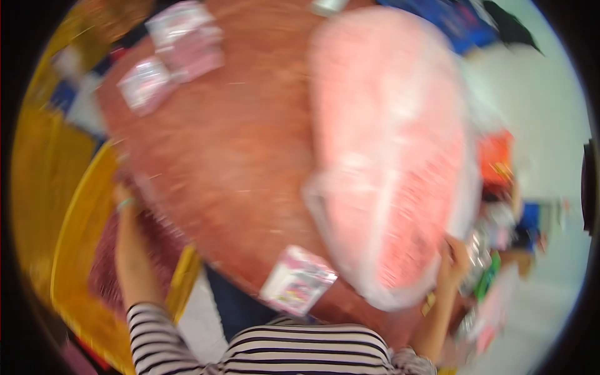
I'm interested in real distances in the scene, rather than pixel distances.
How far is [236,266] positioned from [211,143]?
0.197 meters

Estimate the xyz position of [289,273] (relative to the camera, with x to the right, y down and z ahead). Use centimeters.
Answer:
(-2.4, 13.3, 27.9)

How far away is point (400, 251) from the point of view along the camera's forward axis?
0.336 metres

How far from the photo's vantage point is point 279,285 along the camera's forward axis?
27.4 centimetres

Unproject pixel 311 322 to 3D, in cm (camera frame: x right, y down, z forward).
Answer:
(1.4, 26.0, 30.6)

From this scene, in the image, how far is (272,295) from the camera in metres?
0.273

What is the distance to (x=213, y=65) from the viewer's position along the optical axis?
0.256 m

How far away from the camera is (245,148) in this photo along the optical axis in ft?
0.908

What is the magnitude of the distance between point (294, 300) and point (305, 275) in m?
0.048

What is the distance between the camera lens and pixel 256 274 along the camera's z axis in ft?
0.930

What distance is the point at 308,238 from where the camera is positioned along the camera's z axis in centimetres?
29.5

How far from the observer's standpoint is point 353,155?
0.233 metres

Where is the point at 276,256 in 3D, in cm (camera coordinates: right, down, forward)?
(-4.6, 11.0, 29.1)

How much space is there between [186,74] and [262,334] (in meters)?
0.441

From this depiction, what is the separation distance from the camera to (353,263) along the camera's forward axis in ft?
0.897
